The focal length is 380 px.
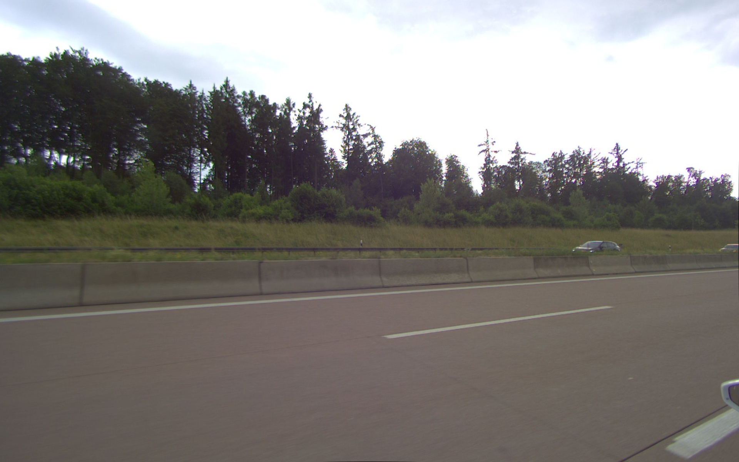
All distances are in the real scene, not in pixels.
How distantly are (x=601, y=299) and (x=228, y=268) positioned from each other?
895cm

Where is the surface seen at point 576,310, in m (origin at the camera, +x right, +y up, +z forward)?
(4.13, -1.50, 7.65)

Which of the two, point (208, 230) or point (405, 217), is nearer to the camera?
point (208, 230)

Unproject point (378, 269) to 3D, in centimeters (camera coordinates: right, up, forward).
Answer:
(19, -101, 1119)

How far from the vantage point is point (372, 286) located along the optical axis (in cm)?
1052

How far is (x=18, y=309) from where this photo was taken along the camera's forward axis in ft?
21.9

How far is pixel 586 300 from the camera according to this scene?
889 centimetres

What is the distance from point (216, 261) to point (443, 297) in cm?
538

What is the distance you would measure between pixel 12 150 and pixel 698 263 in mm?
99685

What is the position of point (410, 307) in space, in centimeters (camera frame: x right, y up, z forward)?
(76, -142, 754)

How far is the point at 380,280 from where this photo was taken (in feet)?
36.2

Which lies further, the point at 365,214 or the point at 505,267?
the point at 365,214

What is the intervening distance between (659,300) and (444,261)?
224 inches

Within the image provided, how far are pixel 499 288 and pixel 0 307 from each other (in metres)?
11.0

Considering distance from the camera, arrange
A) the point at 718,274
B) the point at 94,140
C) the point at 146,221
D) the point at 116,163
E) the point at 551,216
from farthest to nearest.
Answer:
1. the point at 116,163
2. the point at 94,140
3. the point at 551,216
4. the point at 146,221
5. the point at 718,274

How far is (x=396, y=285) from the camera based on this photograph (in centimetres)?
1088

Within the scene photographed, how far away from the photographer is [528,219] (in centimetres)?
5950

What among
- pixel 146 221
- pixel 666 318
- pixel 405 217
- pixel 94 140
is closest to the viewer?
pixel 666 318

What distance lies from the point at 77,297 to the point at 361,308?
5566 mm

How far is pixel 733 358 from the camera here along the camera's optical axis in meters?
4.77

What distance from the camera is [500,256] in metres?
13.9

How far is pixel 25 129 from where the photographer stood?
6995 cm

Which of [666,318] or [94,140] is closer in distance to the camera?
[666,318]
